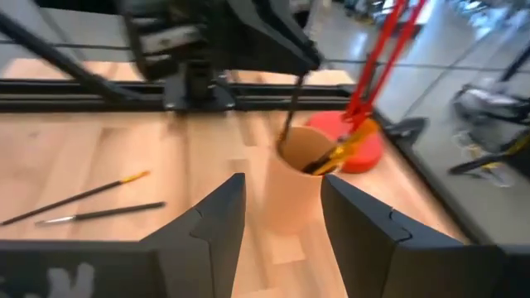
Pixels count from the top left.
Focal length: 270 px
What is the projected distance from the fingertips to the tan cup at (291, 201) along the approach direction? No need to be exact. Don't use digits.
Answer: sixteen centimetres
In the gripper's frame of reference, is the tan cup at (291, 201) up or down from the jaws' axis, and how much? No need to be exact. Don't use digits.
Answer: ten centimetres down
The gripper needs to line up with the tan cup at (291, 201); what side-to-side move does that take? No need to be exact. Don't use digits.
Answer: two centimetres to the right
